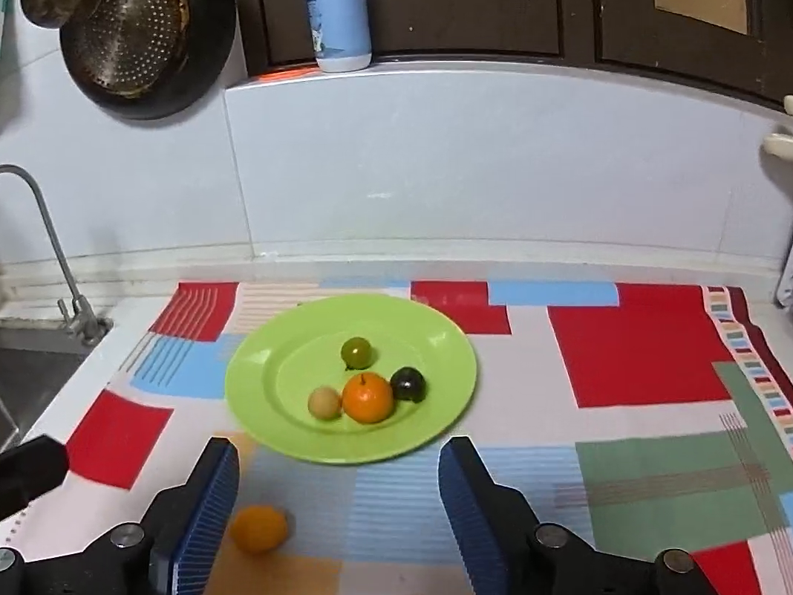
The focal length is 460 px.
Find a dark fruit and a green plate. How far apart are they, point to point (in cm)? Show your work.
Dark fruit: pixel (408, 384), depth ≈ 35.6 cm
Green plate: pixel (288, 357), depth ≈ 43.0 cm
Gap across the image ≈ 10.3 cm
Depth gap = 43.0 − 35.6 = 7.4 cm
Total distance = √(gap across the image² + depth gap²) = √(10.3² + 7.4²) = 12.7 cm
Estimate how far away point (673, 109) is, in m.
0.344
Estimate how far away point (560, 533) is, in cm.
7.3
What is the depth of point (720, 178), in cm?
36.8
